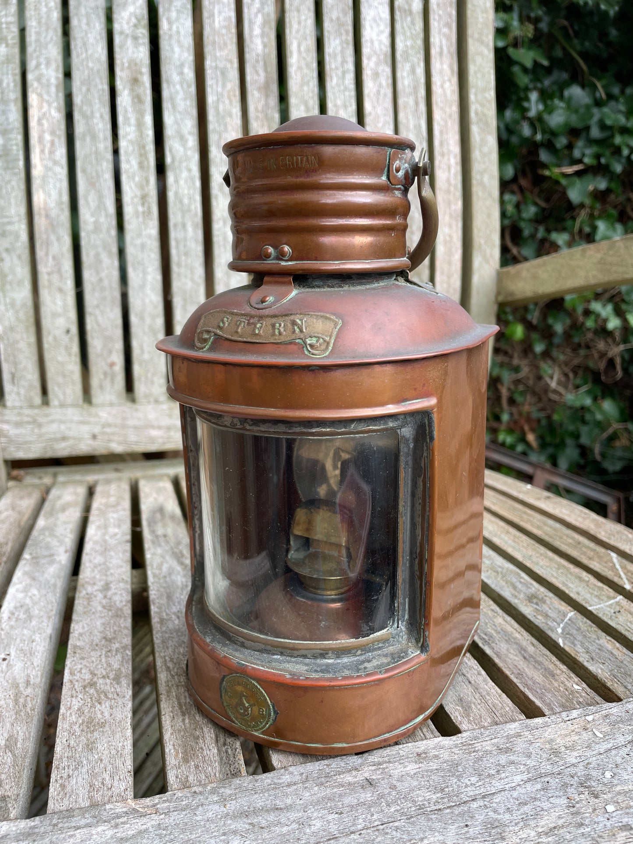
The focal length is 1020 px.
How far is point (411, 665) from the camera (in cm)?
42.5
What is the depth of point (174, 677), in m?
0.471
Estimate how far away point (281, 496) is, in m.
0.424
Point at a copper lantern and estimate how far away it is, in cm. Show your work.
Location: (331, 450)
Edge pixels: (331, 121), (331, 750)
Size in the image = 750 − 121 = 629 px
True size ≈ 25.9 cm
Distance from the camera = focal length × true size / size in the image = 1020 × 25.9 / 629 = 42.0 cm
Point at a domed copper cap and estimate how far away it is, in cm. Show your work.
Location: (324, 199)
Edge pixels: (231, 196), (434, 203)
Size in the image = √((434 − 231)² + (203 − 196)²) = 203 px
True size ≈ 8.1 cm
Distance from the camera = focal length × true size / size in the image = 1020 × 8.1 / 203 = 40.7 cm
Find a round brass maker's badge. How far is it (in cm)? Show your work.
Location: (246, 703)
Edge pixels: (224, 677), (267, 726)
Size in the image = √((267 − 224)² + (726 − 677)²) = 65 px
True size ≈ 2.7 cm
Distance from the camera = focal length × true size / size in the image = 1020 × 2.7 / 65 = 42.4 cm
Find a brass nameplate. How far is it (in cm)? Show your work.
Location: (269, 330)
Edge pixels: (198, 326), (335, 333)
Size in the image = √((335 − 198)² + (333 − 326)²) = 137 px
True size ≈ 5.3 cm
Distance from the camera = focal length × true size / size in the image = 1020 × 5.3 / 137 = 39.5 cm
